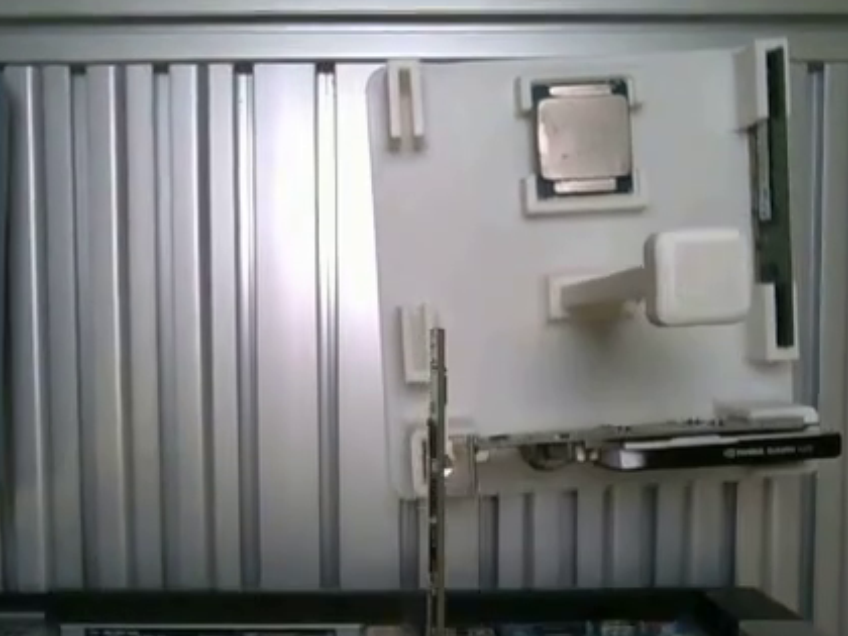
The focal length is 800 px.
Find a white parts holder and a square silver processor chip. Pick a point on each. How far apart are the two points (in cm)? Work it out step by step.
White parts holder: pixel (691, 281), depth ~ 23.7 cm
Square silver processor chip: pixel (582, 118), depth ~ 36.4 cm
Gap in the image plane ~ 8.9 cm
Depth gap = 36.4 - 23.7 = 12.7 cm
Straight-line distance = sqrt(gap in the image plane**2 + depth gap**2) = sqrt(8.9**2 + 12.7**2) = 15.5 cm
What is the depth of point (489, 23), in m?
0.389
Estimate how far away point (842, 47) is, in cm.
38.3
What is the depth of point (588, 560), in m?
0.393
